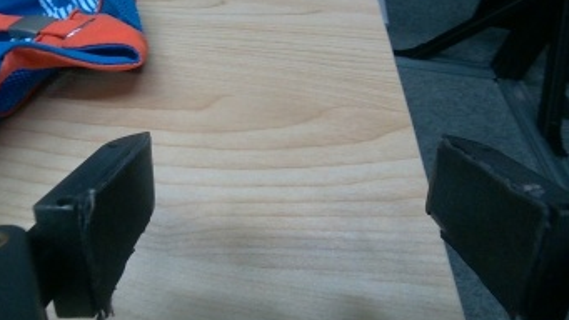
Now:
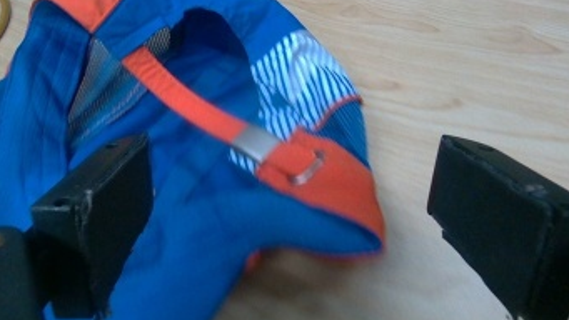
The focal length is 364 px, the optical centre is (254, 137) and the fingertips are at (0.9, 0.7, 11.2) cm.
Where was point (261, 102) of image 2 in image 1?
[42, 3]
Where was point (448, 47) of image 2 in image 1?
out of view
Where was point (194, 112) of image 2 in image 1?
out of view
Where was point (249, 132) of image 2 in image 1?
[26, 20]
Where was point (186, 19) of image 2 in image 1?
out of view
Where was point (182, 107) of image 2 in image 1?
out of view
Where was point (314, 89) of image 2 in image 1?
out of view
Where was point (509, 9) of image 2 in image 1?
out of view
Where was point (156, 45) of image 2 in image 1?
out of view
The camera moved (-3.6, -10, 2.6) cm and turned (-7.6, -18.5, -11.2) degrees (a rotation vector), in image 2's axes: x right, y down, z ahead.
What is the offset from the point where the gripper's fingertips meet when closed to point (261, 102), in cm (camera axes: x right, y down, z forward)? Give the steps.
Match in image 1: (42, 3)
Lens distortion: small
Corrected for the turn = (42, 3) rotated by (7.6, 18.5, 11.2) degrees = (202, -63)
Parallax in y = -63 - 102 = -165 px
Pixels from centre = -63 - 137 = -200 px
Depth = (focal length × move down - pixels from centre × move ahead) / parallax = (364 × (-10) - (-200) × 2.6) / (-165) = (-3640 - (-520)) / (-165) = -3120 / (-165) = 18.9 cm
Right of the camera = (x - centre x) × depth / focal length = (261 - 254) × 18.9 / 364 = 0.4 cm
Down from the camera = (y - centre y) × depth / focal length = (102 - 137) × 18.9 / 364 = -1.8 cm
Offset = (right, down, depth) - fingertips = (0.4, -1.8, 18.9) - (0.9, 0.7, 11.2) = (-0.5, -2.5, 7.7) cm
Would closing now pinch that exact spot? no
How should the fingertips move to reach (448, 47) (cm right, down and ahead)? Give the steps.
Match in image 1: out of view, so can't triangulate
Depth ≈ 22.6 cm
Right of the camera = (x - centre x) × depth / focal length = (448 - 254) × 22.6 / 364 = 12.0 cm
Down from the camera = (y - centre y) × depth / focal length = (47 - 137) × 22.6 / 364 = -5.6 cm
Offset = (right, down, depth) - fingertips = (12.0, -5.6, 22.6) - (0.9, 0.7, 11.2) = (11.1, -6.3, 11.4) cm
Would closing now pinch that exact spot? no
